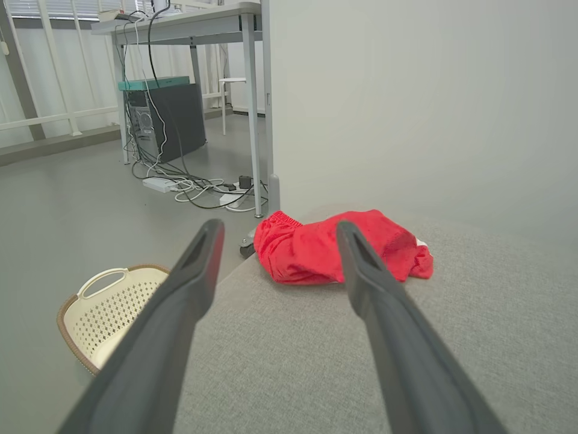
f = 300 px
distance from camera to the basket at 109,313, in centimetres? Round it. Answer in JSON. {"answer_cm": 71}
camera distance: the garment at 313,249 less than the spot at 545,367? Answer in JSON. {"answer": false}
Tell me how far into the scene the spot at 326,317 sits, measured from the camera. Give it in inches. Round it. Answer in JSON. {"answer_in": 12}
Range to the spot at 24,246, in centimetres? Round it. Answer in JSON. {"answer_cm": 122}
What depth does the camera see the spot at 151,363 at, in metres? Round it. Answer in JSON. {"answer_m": 0.06}
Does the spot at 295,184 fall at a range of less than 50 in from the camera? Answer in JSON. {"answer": true}
